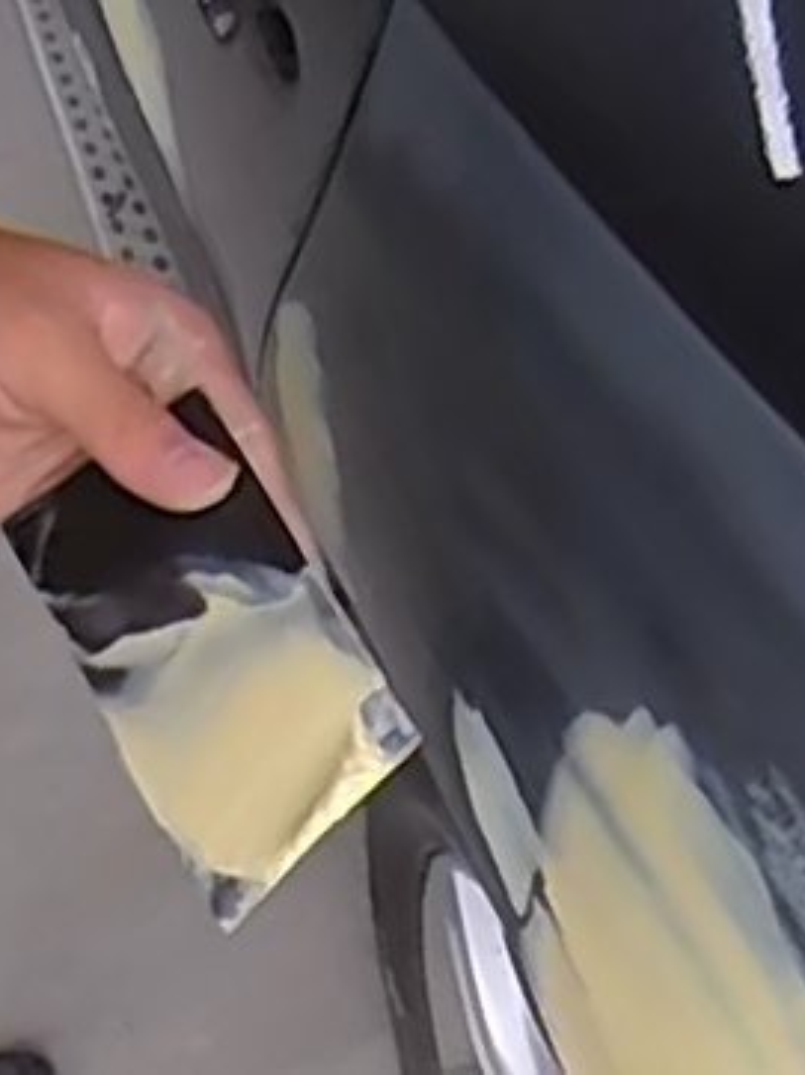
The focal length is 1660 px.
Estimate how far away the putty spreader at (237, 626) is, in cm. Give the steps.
Opposite edges: (84, 463), (321, 839)
Actual span ≈ 10.7 cm
Span in the image = sqrt((321 - 84)^2 + (839 - 463)^2) = 444 px
Depth = focal length * actual span / span in the image = 1660 * 10.7 / 444 = 40.0 cm
